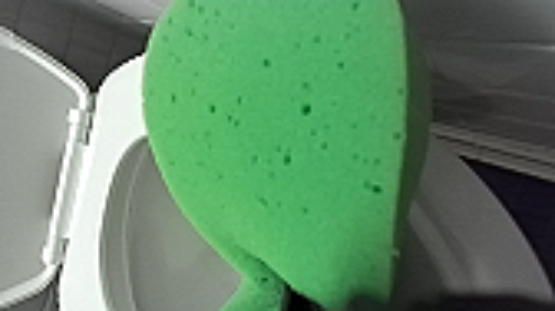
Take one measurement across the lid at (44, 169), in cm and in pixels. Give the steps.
Actual size ≈ 29.5 cm
Edges: (44, 54), (44, 286)
Apparent size = 286 − 54 = 232 px
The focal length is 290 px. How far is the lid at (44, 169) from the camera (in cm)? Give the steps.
Distance from the camera = focal length × actual size / apparent size = 290 × 29.5 / 232 = 36.9 cm
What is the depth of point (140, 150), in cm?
33.8
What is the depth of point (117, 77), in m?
0.344
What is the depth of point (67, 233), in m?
0.371
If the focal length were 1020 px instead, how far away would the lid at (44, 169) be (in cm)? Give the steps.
Distance from the camera = focal length × actual size / apparent size = 1020 × 29.5 / 232 = 129.7 cm
